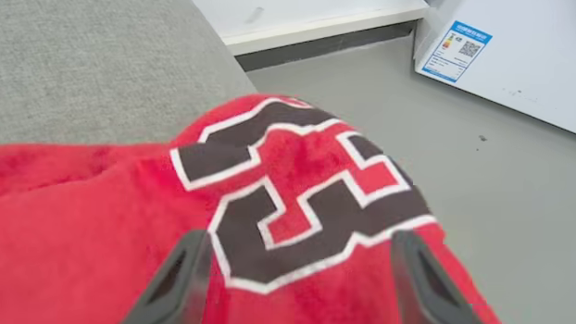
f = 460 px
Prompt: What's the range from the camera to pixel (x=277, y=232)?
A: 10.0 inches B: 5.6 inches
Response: B: 5.6 inches

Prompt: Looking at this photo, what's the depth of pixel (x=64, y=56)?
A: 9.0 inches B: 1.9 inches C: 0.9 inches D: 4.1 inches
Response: A: 9.0 inches

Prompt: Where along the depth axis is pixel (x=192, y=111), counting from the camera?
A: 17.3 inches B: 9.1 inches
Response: B: 9.1 inches

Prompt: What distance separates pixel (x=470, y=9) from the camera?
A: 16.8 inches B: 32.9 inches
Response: B: 32.9 inches

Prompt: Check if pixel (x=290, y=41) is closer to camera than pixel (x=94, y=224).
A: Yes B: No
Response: B: No

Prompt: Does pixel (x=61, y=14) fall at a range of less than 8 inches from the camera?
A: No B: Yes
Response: A: No

